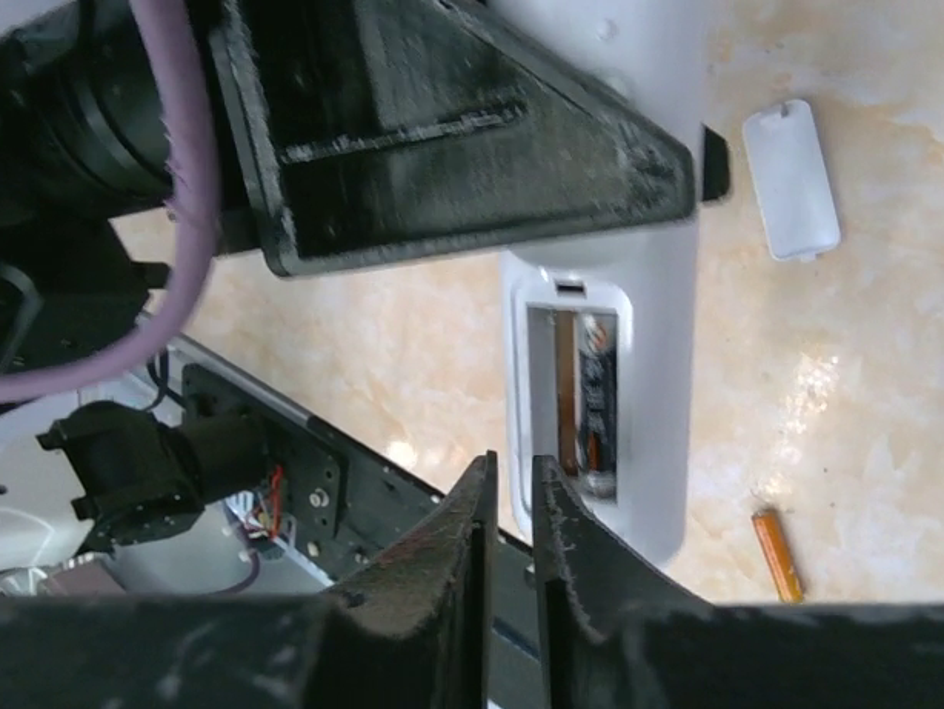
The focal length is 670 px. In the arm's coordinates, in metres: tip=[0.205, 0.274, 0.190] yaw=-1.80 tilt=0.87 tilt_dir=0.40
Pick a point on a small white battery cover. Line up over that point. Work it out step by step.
Small white battery cover: at (787, 168)
Going straight down, the gripper lands at: (752, 354)
Error right in the image: about 0.010 m
Error up in the image: about 0.078 m
Image right, in the arm's axes = (cos(yaw), sin(yaw)) = (cos(-1.80), sin(-1.80)) = (-0.227, -0.974)
Image up, in the arm's axes = (-sin(yaw), cos(yaw)) = (0.974, -0.227)
Move = error right * image right + error up * image up = 0.010 * (-0.227, -0.974) + 0.078 * (0.974, -0.227) = (0.074, -0.027) m
Goal = tip + move = (0.205, 0.274) + (0.074, -0.027) = (0.279, 0.247) m
Length of the move = sqrt(0.074^2 + (-0.027)^2) = 0.079 m
Lined up before moving (within 0.02 m)? 0.079 >= 0.02, so no
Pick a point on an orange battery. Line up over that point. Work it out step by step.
Orange battery: at (769, 529)
Going straight down, the gripper lands at: (752, 354)
Error right in the image: about 0.013 m
Error up in the image: about -0.079 m
Image right, in the arm's axes = (cos(yaw), sin(yaw)) = (cos(-1.80), sin(-1.80)) = (-0.227, -0.974)
Image up, in the arm's axes = (-sin(yaw), cos(yaw)) = (0.974, -0.227)
Move = error right * image right + error up * image up = 0.013 * (-0.227, -0.974) + (-0.079) * (0.974, -0.227) = (-0.080, 0.005) m
Goal = tip + move = (0.205, 0.274) + (-0.080, 0.005) = (0.125, 0.279) m
Length of the move = sqrt((-0.080)^2 + 0.005^2) = 0.080 m
Lined up before moving (within 0.02 m)? 0.080 >= 0.02, so no
